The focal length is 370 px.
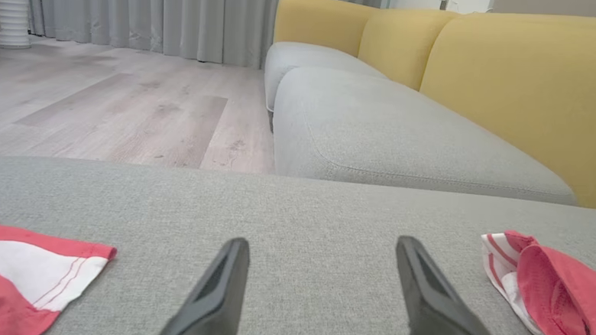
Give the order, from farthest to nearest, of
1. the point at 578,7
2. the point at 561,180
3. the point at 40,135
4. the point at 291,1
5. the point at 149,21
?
1. the point at 149,21
2. the point at 291,1
3. the point at 40,135
4. the point at 578,7
5. the point at 561,180

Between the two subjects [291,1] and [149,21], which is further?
[149,21]

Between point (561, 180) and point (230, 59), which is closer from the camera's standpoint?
point (561, 180)

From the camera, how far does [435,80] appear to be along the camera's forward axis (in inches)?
60.11

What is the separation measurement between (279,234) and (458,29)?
4.637ft

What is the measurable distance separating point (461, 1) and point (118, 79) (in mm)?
2000

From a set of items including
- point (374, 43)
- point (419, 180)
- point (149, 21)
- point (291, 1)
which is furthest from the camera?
point (149, 21)

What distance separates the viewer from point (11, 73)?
2.139 metres

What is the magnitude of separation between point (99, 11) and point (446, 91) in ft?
10.307

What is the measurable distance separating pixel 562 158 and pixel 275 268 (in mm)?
831

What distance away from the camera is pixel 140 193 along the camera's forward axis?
13.69 inches

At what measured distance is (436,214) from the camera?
1.241ft

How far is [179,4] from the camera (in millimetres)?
3424

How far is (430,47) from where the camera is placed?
65.48 inches

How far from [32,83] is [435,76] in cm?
197.2

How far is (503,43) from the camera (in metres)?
1.127

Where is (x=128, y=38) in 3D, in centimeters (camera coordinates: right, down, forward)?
(-147.0, -111.1, 349.2)

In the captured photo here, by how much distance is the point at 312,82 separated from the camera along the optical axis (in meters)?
1.208

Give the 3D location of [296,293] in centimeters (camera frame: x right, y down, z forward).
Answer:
(-0.1, 8.1, 23.4)

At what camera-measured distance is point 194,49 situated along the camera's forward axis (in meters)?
3.549

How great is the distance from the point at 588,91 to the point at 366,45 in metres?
1.883

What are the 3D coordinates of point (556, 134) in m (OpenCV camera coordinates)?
(0.603, -0.078, 0.844)

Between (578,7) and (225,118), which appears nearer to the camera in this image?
(578,7)
